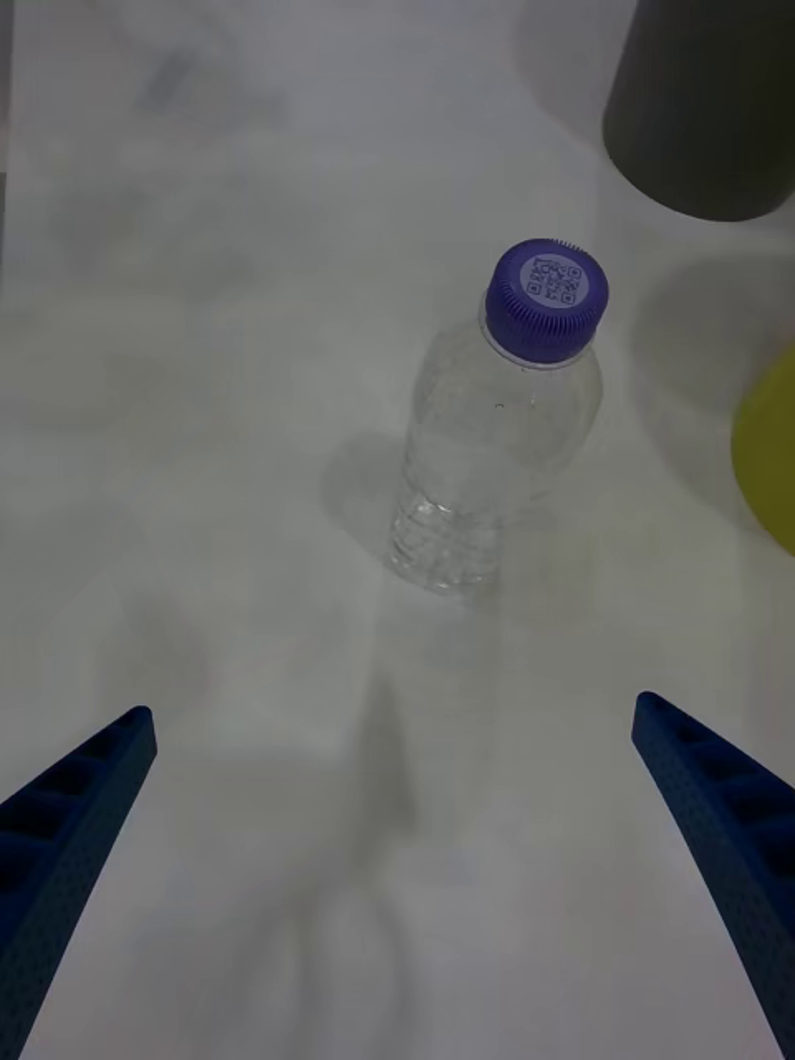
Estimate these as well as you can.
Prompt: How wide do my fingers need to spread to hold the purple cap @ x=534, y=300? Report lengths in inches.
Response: 1.2

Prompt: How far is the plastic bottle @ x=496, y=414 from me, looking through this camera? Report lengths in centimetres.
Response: 19.5

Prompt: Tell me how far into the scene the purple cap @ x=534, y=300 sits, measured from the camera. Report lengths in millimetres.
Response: 162

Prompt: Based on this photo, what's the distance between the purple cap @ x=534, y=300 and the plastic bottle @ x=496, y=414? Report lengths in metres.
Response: 0.040

